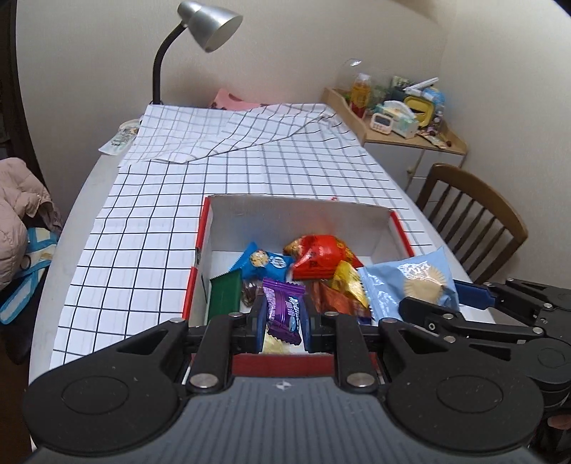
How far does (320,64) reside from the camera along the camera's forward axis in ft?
2.842

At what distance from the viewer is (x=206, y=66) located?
778mm

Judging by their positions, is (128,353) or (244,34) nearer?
(128,353)

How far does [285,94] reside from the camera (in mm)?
932

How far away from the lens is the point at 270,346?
10.88 inches

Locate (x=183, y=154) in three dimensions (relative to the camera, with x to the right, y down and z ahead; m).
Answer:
(-0.238, -0.200, 0.594)

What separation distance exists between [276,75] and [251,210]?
2.477 ft

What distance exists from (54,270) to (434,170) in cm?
107.7

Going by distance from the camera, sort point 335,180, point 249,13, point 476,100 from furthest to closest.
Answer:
point 476,100 > point 249,13 > point 335,180

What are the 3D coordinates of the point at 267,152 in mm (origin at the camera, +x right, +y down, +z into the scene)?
(-40, -218, 667)

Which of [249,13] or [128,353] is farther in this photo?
[249,13]

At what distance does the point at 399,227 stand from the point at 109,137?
3.369 feet

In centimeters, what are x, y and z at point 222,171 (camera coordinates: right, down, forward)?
(-13.5, -14.9, 58.2)

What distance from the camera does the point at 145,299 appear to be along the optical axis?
0.338 meters

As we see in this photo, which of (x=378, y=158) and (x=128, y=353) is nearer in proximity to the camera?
(x=128, y=353)

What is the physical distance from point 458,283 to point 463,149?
3.591 ft

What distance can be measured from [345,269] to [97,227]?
436 mm

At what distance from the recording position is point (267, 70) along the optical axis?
0.845 metres

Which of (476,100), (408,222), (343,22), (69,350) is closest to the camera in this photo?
(69,350)

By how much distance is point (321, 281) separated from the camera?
0.355 metres

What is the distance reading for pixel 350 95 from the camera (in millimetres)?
828

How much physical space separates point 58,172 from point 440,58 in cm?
181.6

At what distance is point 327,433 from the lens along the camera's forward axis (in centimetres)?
4.3
